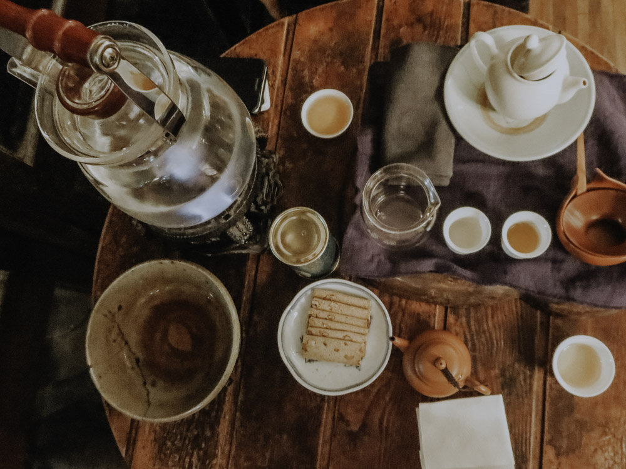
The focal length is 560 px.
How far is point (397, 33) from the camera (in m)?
0.762
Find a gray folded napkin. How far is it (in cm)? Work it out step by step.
Position in the image: (418, 110)
Edges: (415, 42), (436, 185)
Size in the image = √((436 - 415)² + (185 - 42)²) = 145 px
Actual size ≈ 16.8 cm
Depth = focal length × actual size / size in the image = 560 × 16.8 / 145 = 64.9 cm
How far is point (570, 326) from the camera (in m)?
0.654
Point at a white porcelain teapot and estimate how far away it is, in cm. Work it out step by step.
Position in the image: (526, 74)
Edges: (472, 55), (584, 87)
Size in the image = √((584 - 472)² + (87 - 55)²) = 116 px
Actual size ≈ 12.2 cm
Depth = focal length × actual size / size in the image = 560 × 12.2 / 116 = 58.9 cm
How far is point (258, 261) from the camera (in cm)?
71.4
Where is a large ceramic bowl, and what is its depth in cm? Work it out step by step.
Position in the image: (163, 340)
Edges: (126, 414), (199, 266)
Size in the image = √((199 - 126)² + (414 - 266)²) = 165 px
Actual size ≈ 19.3 cm
Depth = focal length × actual size / size in the image = 560 × 19.3 / 165 = 65.5 cm
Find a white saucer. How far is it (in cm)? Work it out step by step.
Position in the image: (519, 142)
Edges: (443, 94), (590, 117)
Size in the image = √((590 - 443)² + (117 - 94)²) = 149 px
Actual size ≈ 17.0 cm
Depth = focal length × actual size / size in the image = 560 × 17.0 / 149 = 63.9 cm
